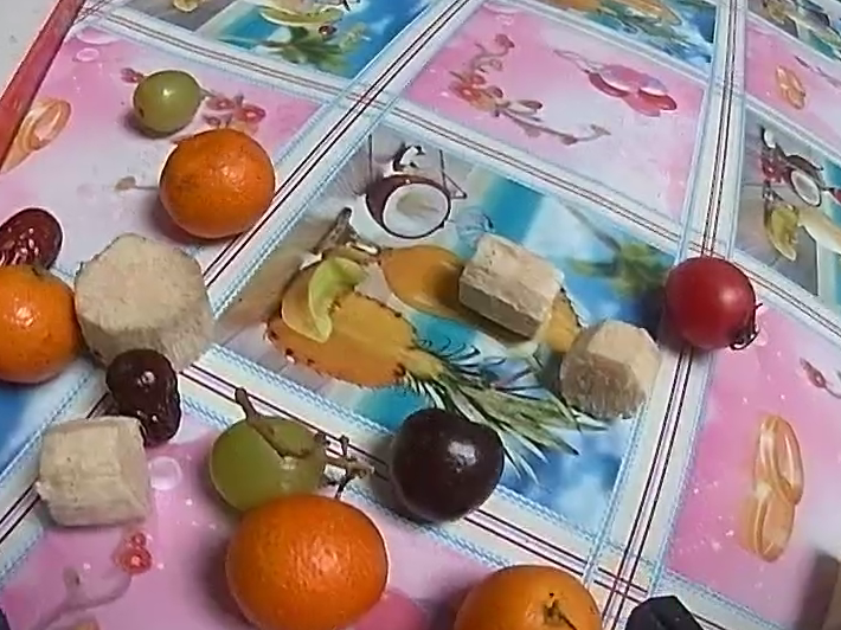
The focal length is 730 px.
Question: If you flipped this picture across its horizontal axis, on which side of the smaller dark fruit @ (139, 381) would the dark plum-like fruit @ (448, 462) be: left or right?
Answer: right

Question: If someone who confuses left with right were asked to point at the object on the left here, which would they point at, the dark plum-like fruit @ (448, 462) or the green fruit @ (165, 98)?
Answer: the dark plum-like fruit

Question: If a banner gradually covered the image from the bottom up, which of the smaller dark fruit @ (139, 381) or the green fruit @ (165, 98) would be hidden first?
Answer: the smaller dark fruit

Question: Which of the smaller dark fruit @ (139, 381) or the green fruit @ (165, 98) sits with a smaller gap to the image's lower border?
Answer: the smaller dark fruit

